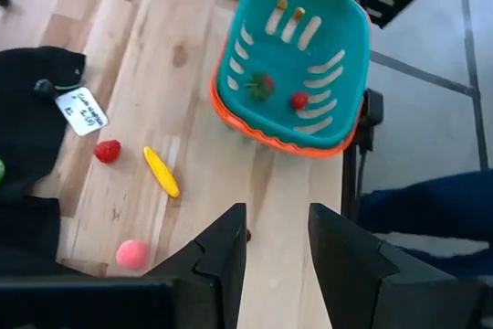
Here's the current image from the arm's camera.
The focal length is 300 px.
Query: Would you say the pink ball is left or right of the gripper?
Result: left
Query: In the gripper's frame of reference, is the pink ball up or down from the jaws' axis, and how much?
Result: down 130 mm
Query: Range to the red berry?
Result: 317 mm
